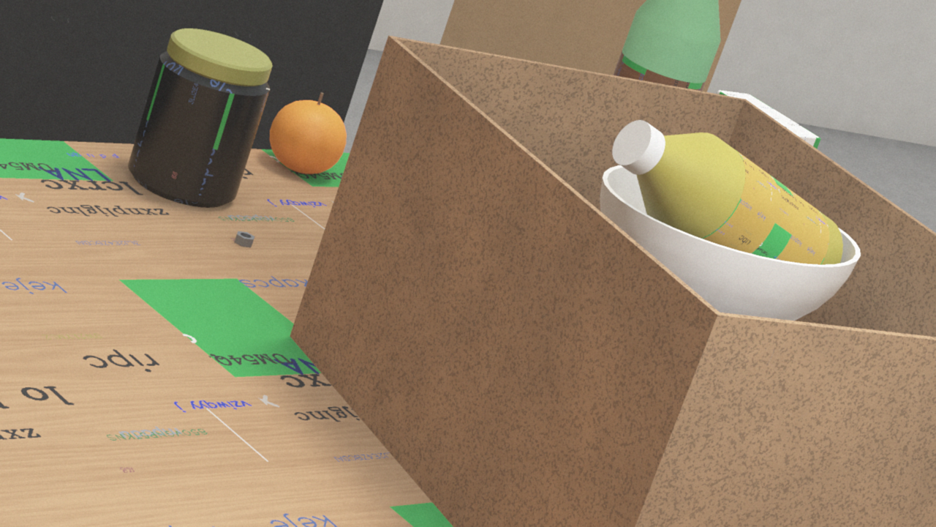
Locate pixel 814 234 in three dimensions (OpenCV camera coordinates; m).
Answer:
(0.216, -0.018, 1.496)

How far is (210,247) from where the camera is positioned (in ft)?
5.684

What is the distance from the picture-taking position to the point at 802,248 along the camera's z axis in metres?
1.489

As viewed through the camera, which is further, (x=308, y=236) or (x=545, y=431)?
(x=308, y=236)

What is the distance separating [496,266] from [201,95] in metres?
0.420

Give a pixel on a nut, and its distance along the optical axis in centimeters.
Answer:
[244,239], 175.2 centimeters

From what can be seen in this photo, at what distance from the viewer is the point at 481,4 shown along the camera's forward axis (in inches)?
130.52

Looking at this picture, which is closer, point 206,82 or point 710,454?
point 710,454

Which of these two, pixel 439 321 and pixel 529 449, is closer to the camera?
pixel 529 449

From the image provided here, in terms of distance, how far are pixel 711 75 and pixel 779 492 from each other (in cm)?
179.6

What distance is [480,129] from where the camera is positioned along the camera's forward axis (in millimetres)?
1452

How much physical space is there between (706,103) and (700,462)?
0.469 m

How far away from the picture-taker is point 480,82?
160.0 cm

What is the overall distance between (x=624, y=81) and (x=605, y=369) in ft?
1.255

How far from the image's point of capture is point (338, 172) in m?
1.988

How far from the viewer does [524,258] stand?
1.398m

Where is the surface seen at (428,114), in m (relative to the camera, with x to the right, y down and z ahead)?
(-0.024, -0.093, 1.503)

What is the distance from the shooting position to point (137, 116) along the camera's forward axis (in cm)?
224.4
